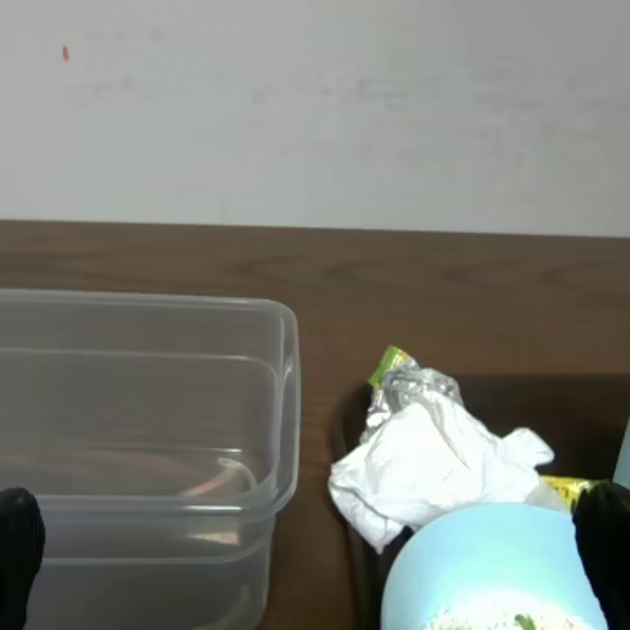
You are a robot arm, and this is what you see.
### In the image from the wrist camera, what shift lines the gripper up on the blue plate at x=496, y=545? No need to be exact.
Translate 8 centimetres right and 12 centimetres down.

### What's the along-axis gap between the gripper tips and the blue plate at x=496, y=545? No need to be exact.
10 centimetres from the fingertips.

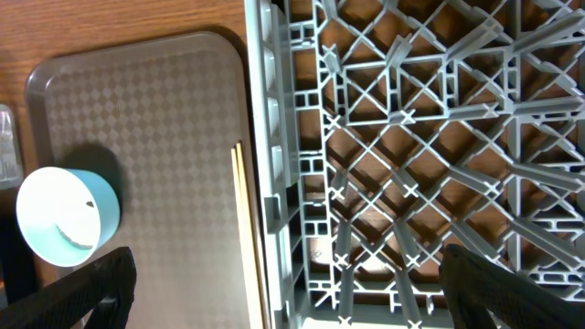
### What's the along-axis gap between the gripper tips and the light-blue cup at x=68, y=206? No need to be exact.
25 centimetres from the fingertips.

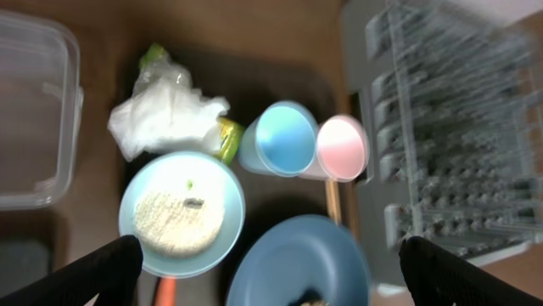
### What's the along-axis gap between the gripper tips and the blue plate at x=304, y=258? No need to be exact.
20 centimetres from the fingertips.

